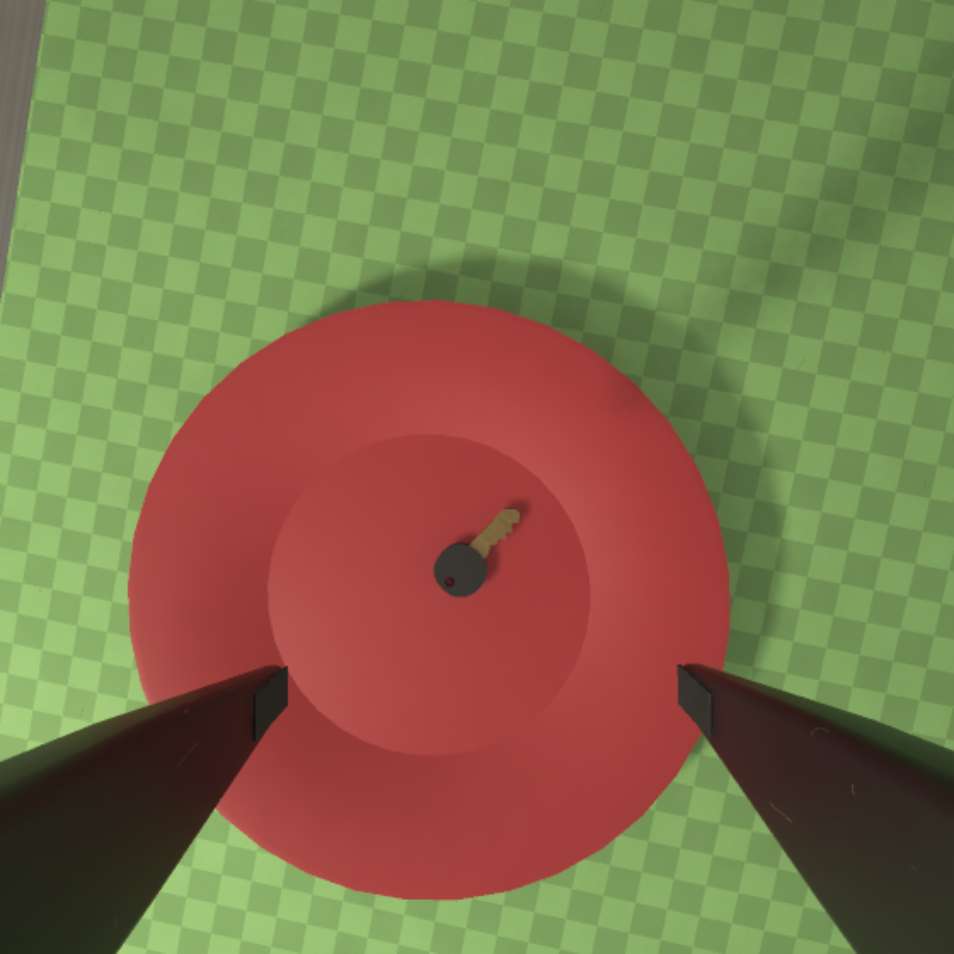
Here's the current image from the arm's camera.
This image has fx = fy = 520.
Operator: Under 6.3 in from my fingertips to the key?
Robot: yes
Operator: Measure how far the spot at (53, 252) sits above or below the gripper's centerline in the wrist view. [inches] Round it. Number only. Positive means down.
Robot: -6
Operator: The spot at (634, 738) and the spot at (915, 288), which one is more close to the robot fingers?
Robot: spot at (634, 738)
